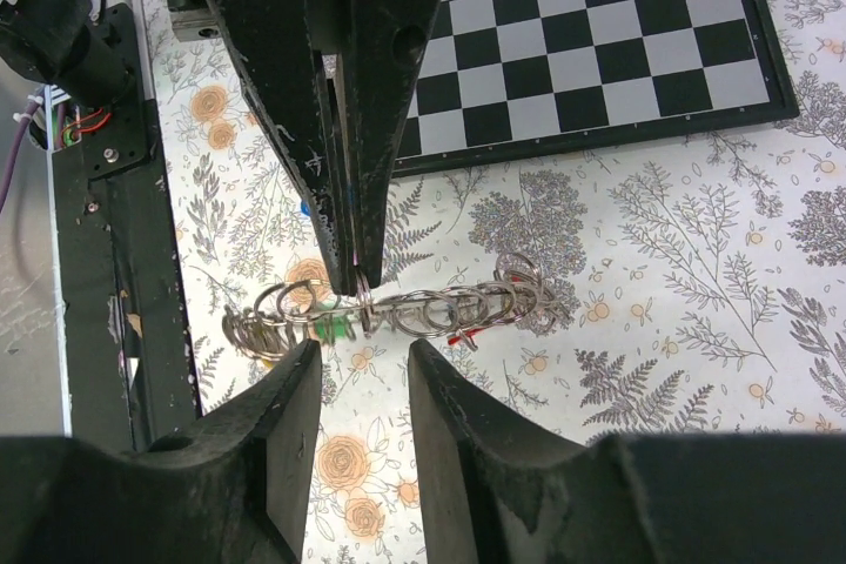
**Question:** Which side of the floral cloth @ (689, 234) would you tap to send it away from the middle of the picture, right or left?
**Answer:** left

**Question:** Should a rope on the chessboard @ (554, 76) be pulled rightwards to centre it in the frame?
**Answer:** no

